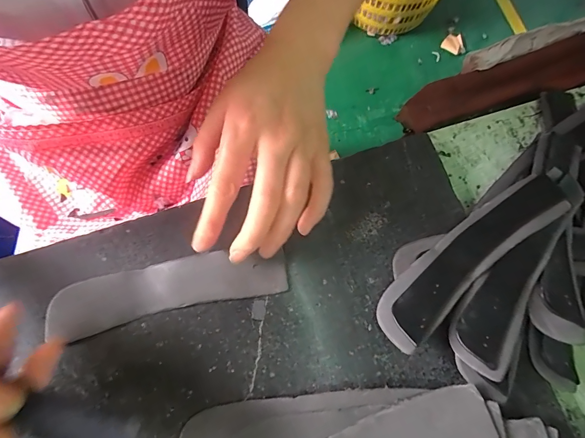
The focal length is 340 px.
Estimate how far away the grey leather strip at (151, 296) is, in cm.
24.4
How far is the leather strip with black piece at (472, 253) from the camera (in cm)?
24.8
